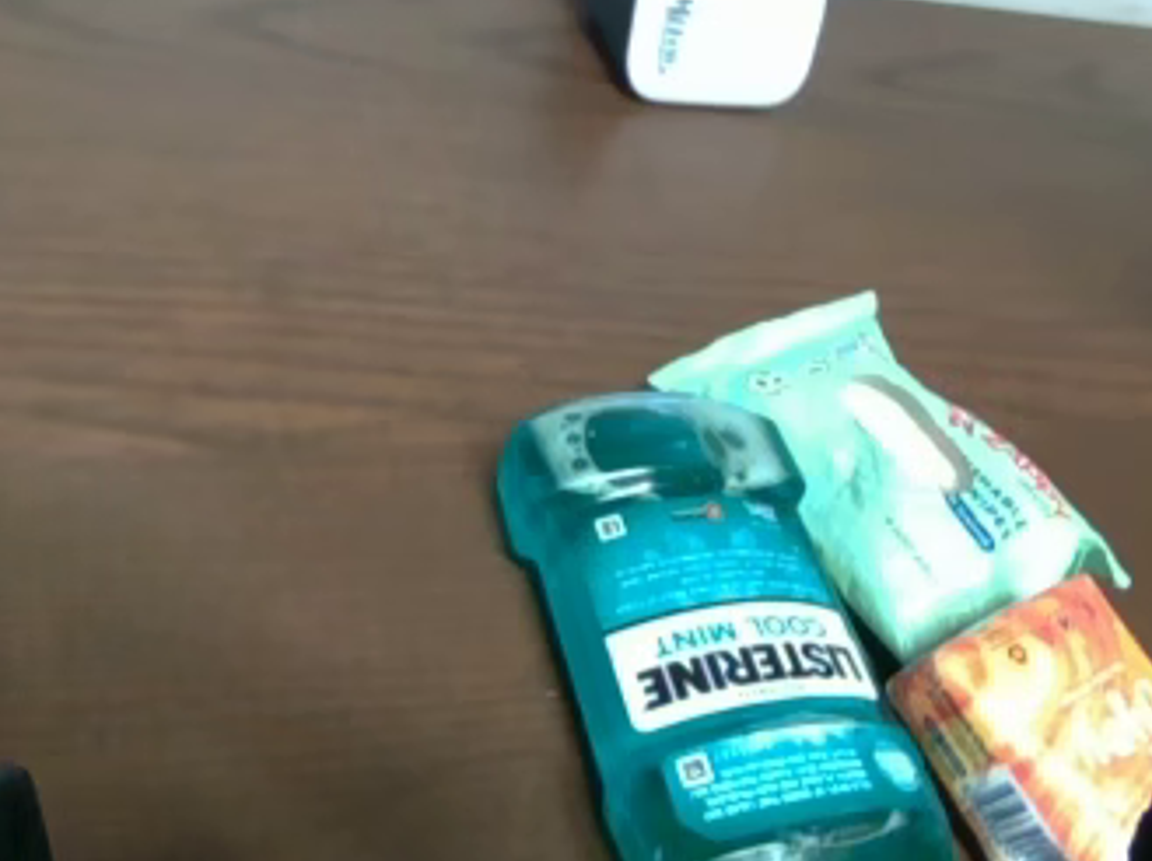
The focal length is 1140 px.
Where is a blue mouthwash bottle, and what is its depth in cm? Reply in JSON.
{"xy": [772, 803], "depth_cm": 21.2}
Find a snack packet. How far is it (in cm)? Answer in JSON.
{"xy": [1045, 715], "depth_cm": 23.8}
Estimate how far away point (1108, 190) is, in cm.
52.4
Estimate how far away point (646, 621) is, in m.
0.242
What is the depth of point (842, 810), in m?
0.213
